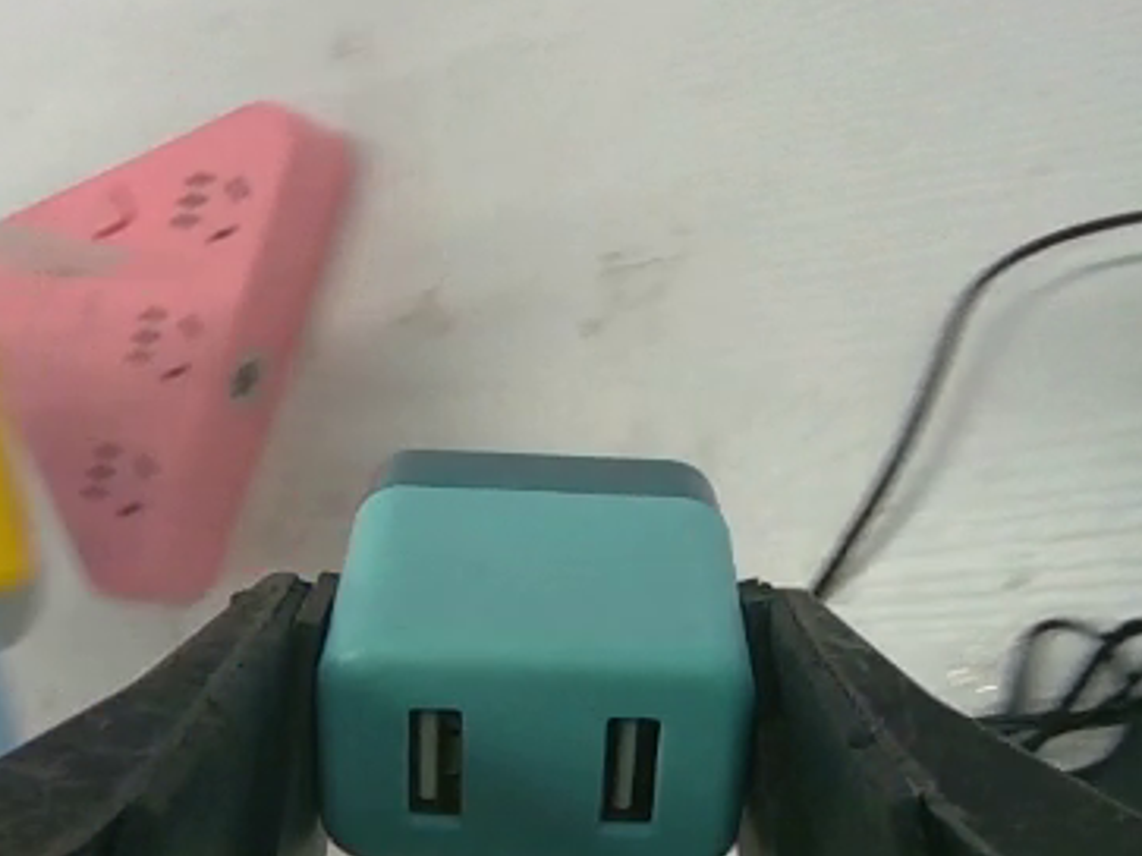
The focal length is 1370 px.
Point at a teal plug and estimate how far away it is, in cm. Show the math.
Pixel: (536, 668)
Edges: (323, 654), (750, 670)
Size in the image = √((750 − 323)² + (670 − 654)²) = 427 px
Physical size ≈ 3.8 cm
Depth = focal length × physical size ÷ size in the image = 1370 × 3.8 ÷ 427 = 12.2 cm
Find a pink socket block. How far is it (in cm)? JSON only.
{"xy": [149, 347], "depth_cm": 39.8}
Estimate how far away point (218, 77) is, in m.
0.455
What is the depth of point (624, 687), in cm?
12.1
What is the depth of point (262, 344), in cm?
40.0
